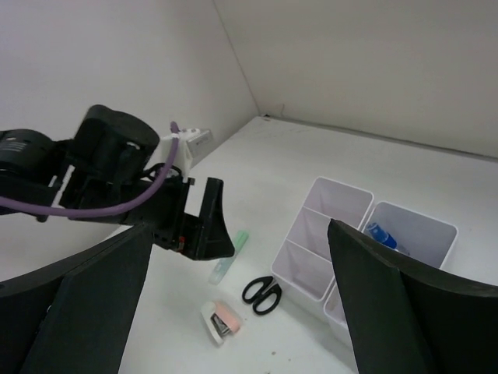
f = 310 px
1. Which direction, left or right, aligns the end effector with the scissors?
right
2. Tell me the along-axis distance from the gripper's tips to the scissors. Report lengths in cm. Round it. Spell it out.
eleven centimetres
